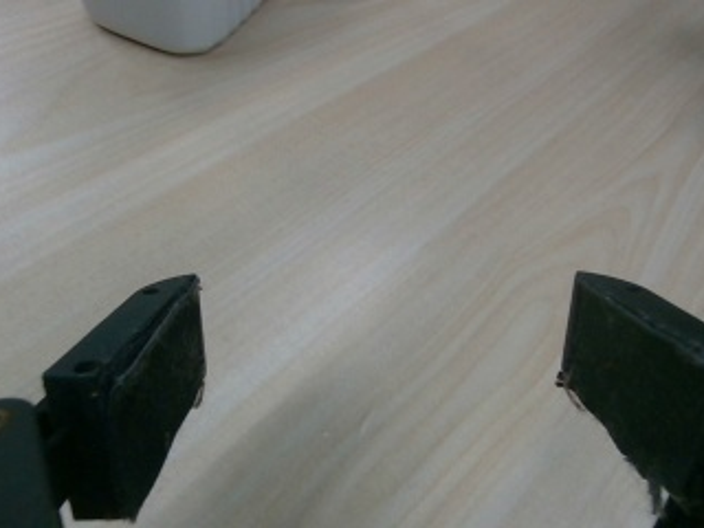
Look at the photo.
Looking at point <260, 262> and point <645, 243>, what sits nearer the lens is point <260, 262>.
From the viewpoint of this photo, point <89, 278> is 0.154 meters away.
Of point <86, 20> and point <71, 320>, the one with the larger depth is point <86, 20>.
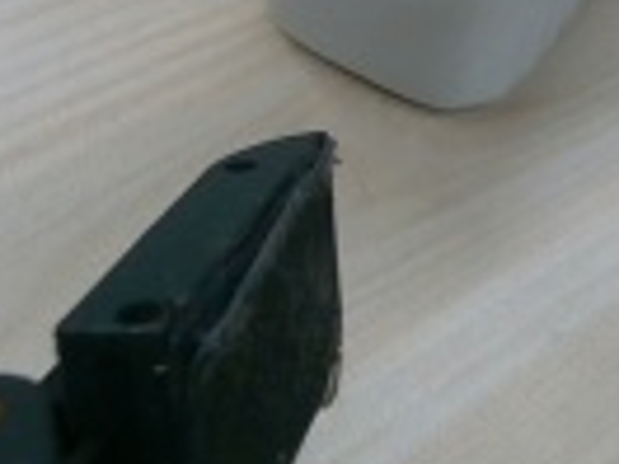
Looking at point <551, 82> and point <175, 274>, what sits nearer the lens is point <175, 274>.
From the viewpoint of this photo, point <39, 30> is 0.262 meters away.
